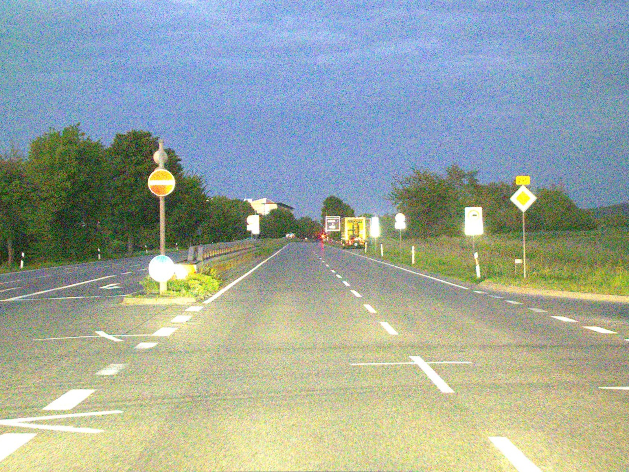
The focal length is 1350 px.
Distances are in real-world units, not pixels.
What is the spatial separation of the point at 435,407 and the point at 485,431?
1413 millimetres

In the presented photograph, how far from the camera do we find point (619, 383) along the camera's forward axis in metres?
14.5

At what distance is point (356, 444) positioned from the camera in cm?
996

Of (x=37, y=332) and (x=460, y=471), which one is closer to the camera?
(x=460, y=471)

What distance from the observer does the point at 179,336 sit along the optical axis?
20.2 metres

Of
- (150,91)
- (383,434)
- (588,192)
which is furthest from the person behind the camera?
(588,192)

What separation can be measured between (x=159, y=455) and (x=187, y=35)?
21839mm

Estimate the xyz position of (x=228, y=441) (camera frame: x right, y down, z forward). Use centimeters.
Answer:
(-64, 152, 1005)

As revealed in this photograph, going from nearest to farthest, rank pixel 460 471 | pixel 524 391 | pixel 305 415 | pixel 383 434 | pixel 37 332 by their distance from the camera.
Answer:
pixel 460 471
pixel 383 434
pixel 305 415
pixel 524 391
pixel 37 332

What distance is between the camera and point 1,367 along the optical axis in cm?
1562

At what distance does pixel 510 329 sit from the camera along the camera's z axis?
22743 mm

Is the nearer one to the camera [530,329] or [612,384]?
[612,384]

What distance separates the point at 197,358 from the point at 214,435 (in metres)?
6.39

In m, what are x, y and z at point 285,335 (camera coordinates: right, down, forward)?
(-0.44, 1.50, 20.51)

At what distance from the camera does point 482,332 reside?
2164 cm

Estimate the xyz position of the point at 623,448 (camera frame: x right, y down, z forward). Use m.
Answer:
(2.27, 1.54, 9.90)

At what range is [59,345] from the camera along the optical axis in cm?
1857

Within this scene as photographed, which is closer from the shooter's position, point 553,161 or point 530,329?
point 530,329

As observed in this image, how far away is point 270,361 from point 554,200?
26066 millimetres

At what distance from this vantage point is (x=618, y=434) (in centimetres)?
1063

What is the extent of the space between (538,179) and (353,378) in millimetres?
27616

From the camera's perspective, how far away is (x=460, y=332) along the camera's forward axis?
21614 millimetres

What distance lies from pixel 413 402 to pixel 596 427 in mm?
2062
